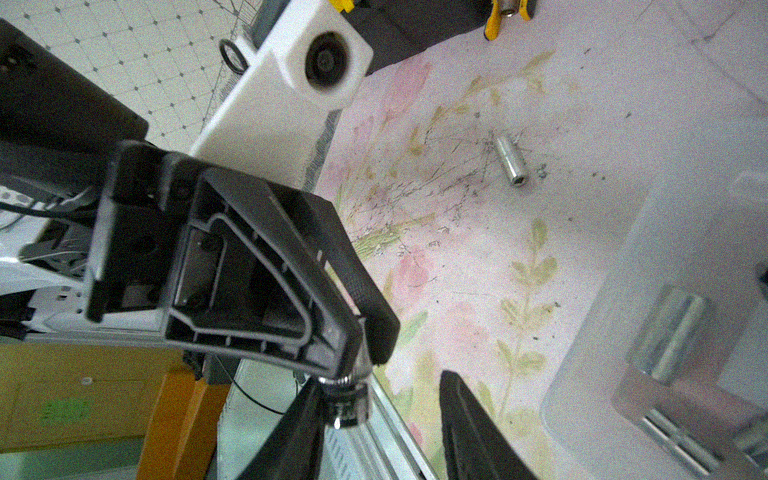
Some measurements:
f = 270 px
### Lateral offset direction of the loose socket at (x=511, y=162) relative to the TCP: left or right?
Right

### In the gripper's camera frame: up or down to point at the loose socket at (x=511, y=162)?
Up

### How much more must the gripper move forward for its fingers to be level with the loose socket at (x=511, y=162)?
185 millimetres

